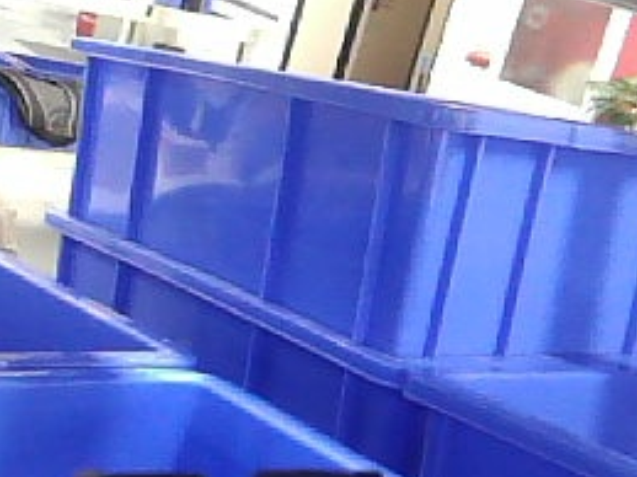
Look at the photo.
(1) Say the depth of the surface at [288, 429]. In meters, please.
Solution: about 0.538 m
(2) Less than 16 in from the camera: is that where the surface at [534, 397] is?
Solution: no
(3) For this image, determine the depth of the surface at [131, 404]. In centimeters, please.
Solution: about 56.5 cm
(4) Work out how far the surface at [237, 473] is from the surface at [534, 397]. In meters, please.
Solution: about 0.269 m
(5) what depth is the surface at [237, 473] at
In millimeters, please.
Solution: about 568 mm
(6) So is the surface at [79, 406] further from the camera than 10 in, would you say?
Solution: yes
